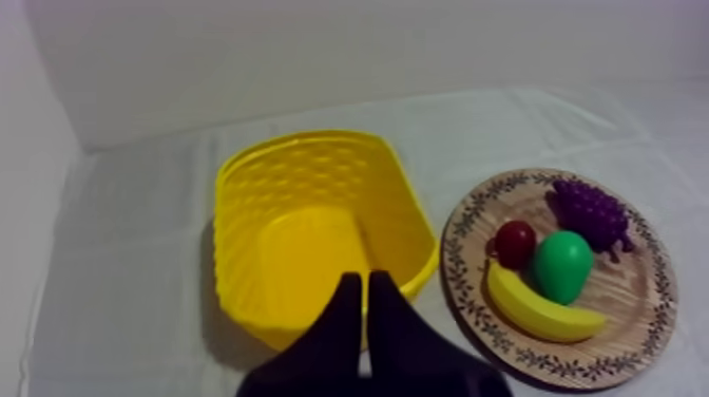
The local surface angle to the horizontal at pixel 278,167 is 85°.
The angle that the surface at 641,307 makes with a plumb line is 75°.
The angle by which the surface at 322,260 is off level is 2°.
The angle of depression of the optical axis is 46°.
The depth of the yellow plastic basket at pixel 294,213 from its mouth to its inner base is 11 centimeters.
